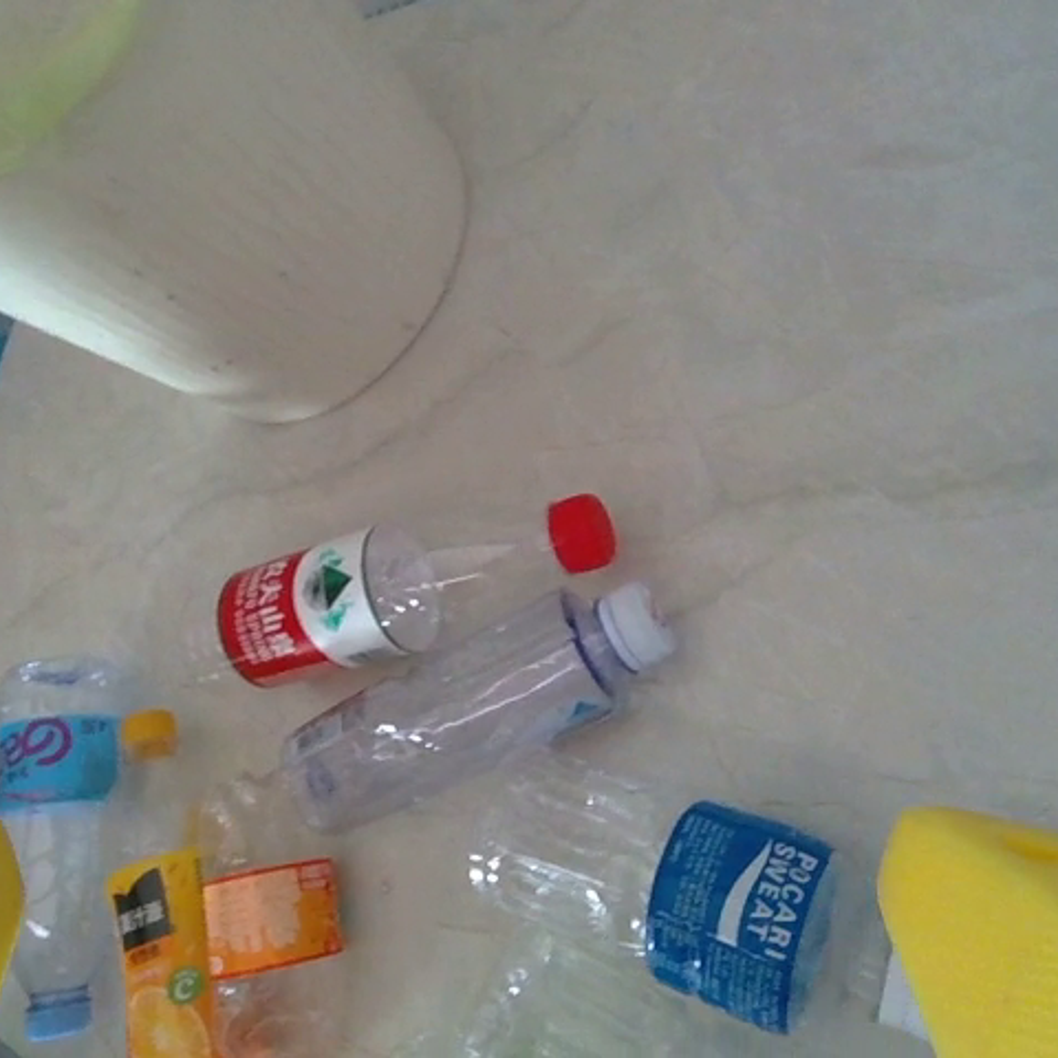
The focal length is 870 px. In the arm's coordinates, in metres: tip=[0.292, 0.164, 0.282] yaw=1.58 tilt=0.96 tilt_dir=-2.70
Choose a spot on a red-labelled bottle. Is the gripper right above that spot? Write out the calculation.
Red-labelled bottle: at (300, 613)
Spot straight below the gripper: (803, 867)
Gap right in the picture ~ -0.200 m
Gap up in the picture ~ 0.112 m
Picture right, in the arm's axes = (cos(yaw), sin(yaw)) = (cos(1.58), sin(1.58)) = (-0.009, 1.000)
Picture up, in the arm's axes = (-sin(yaw), cos(yaw)) = (-1.000, -0.009)
Move = gap right * picture right + gap up * picture up = -0.200 * (-0.009, 1.000) + 0.112 * (-1.000, -0.009) = (-0.110, -0.201) m
Target = tip + move = (0.292, 0.164) + (-0.110, -0.201) = (0.182, -0.037) m
Length of the move = sqrt((-0.110)**2 + (-0.201)**2) = 0.229 m
Lined up (within 0.02 m)? 0.229 >= 0.02, so no
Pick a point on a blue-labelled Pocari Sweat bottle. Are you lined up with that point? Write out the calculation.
Blue-labelled Pocari Sweat bottle: at (741, 904)
Spot straight below the gripper: (803, 867)
Gap right in the picture ~ -0.018 m
Gap up in the picture ~ -0.010 m
Picture right, in the arm's axes = (cos(yaw), sin(yaw)) = (cos(1.58), sin(1.58)) = (-0.009, 1.000)
Picture up, in the arm's axes = (-sin(yaw), cos(yaw)) = (-1.000, -0.009)
Move = gap right * picture right + gap up * picture up = -0.018 * (-0.009, 1.000) + (-0.010) * (-1.000, -0.009) = (0.010, -0.018) m
Target = tip + move = (0.292, 0.164) + (0.010, -0.018) = (0.302, 0.146) m
Length of the move = sqrt(0.010**2 + (-0.018)**2) = 0.021 m
Lined up (within 0.02 m)? 0.021 >= 0.02, so no
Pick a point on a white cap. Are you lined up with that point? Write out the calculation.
White cap: at (635, 627)
Spot straight below the gripper: (803, 867)
Gap right in the picture ~ -0.049 m
Gap up in the picture ~ 0.087 m
Picture right, in the arm's axes = (cos(yaw), sin(yaw)) = (cos(1.58), sin(1.58)) = (-0.009, 1.000)
Picture up, in the arm's axes = (-sin(yaw), cos(yaw)) = (-1.000, -0.009)
Move = gap right * picture right + gap up * picture up = -0.049 * (-0.009, 1.000) + 0.087 * (-1.000, -0.009) = (-0.087, -0.050) m
Target = tip + move = (0.292, 0.164) + (-0.087, -0.050) = (0.205, 0.114) m
Length of the move = sqrt((-0.087)**2 + (-0.050)**2) = 0.100 m
Lined up (within 0.02 m)? 0.100 >= 0.02, so no
